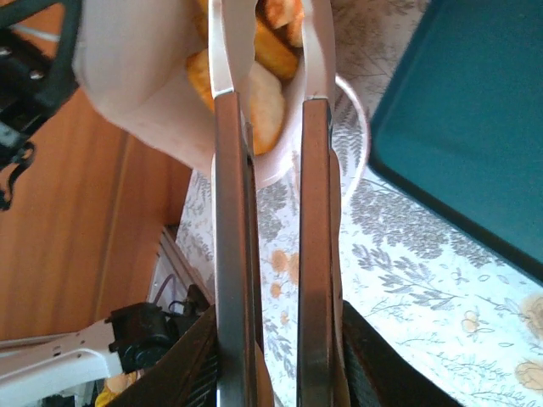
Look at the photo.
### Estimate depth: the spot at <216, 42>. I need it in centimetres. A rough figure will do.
9 centimetres, roughly.

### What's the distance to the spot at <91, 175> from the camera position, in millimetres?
I'd estimate 645 millimetres.

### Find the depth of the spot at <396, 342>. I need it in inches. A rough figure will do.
Depth: 11 inches.

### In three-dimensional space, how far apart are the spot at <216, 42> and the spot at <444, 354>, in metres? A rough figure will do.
About 0.27 metres, straight-line.

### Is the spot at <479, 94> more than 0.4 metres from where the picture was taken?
No.

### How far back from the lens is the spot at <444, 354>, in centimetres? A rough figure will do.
The depth is 25 centimetres.

